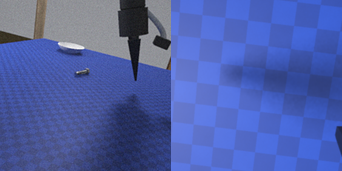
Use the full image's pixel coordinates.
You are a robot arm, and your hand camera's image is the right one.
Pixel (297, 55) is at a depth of 14 cm.
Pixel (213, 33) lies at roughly 14 cm from the camera.
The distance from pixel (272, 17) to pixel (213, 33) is 3 cm.
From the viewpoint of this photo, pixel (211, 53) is 14 cm away.
